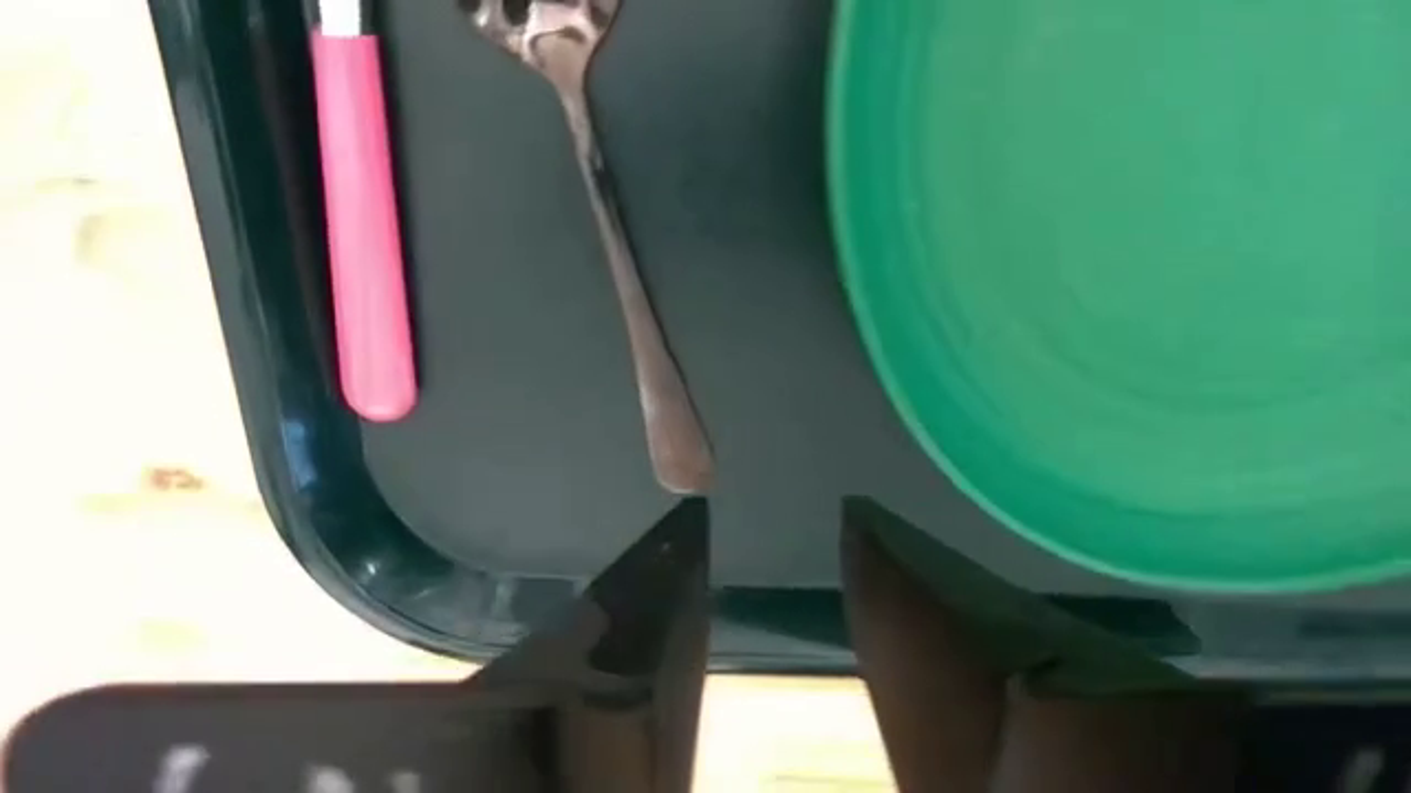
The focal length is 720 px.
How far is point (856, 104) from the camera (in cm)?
16.4
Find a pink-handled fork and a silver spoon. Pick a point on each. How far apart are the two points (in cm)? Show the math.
Pink-handled fork: at (362, 245), depth ≈ 18.0 cm
Silver spoon: at (671, 426), depth ≈ 21.8 cm
Difference across the image ≈ 8.9 cm
Depth difference = 21.8 - 18.0 = 3.8 cm
Distance = sqrt(difference across the image^2 + depth difference^2) = sqrt(8.9^2 + 3.8^2) = 9.7 cm
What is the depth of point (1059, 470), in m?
0.212
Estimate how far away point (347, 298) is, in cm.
18.5
